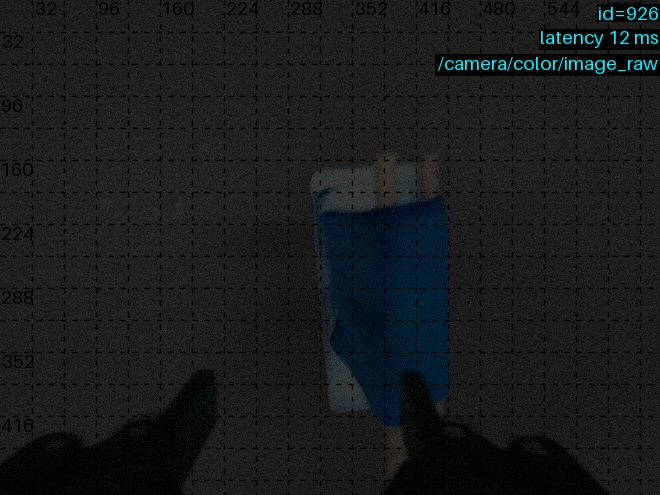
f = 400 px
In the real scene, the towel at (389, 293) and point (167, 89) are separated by 0.273 meters, point to point.
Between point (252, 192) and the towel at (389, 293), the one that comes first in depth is the towel at (389, 293).
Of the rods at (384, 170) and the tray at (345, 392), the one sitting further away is the tray.
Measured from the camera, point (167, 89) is 0.360 meters away.
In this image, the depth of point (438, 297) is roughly 0.275 meters.
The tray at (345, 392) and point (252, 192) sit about 0.218 meters from each other.
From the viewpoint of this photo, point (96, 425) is 0.377 meters away.
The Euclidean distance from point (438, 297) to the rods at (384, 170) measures 0.094 meters.
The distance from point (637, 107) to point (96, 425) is 0.644 meters.
